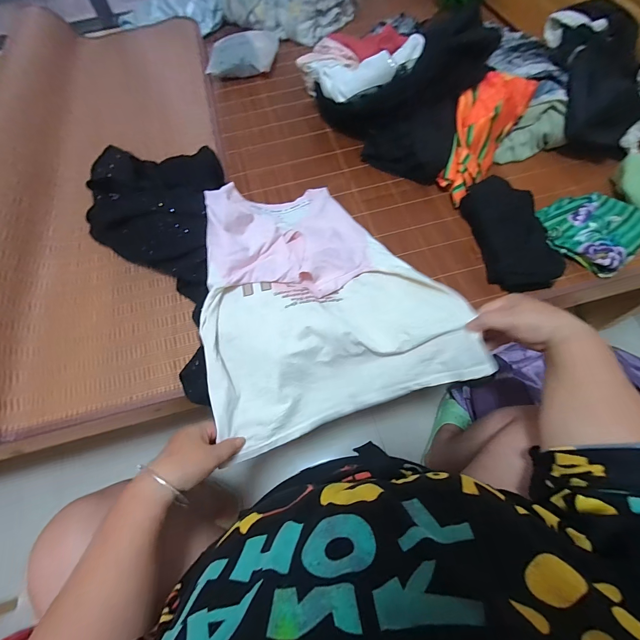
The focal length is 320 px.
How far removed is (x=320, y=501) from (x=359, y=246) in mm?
405

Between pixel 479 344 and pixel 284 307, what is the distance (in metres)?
0.274

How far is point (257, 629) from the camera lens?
186 millimetres

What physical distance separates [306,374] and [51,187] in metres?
0.699

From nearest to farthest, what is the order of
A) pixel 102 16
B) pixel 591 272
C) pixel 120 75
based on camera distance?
pixel 591 272 → pixel 120 75 → pixel 102 16

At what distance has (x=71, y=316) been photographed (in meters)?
0.559

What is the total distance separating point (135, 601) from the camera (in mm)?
296

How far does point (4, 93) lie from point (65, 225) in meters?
0.505

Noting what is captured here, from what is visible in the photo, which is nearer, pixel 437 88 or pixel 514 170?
pixel 437 88

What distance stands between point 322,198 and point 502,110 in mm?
369

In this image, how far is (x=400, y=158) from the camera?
2.148 ft

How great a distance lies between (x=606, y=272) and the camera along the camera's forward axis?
0.497 metres

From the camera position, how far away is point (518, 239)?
507 mm

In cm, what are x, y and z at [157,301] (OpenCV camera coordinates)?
(-28.8, -3.2, 56.4)

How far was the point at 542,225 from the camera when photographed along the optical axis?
1.742 ft

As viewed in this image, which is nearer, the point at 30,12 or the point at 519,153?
the point at 519,153

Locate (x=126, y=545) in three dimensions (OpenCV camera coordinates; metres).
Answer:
(-0.186, 0.216, 0.306)

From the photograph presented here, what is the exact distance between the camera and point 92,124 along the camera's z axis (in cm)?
81.6

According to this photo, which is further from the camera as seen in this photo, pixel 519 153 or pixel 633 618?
pixel 519 153

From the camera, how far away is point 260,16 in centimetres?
94.4

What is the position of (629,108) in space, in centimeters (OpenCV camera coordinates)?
(55.3, -37.8, 56.9)

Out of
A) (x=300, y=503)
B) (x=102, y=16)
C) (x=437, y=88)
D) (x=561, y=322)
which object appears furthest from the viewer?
(x=102, y=16)

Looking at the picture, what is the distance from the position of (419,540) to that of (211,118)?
0.955 metres
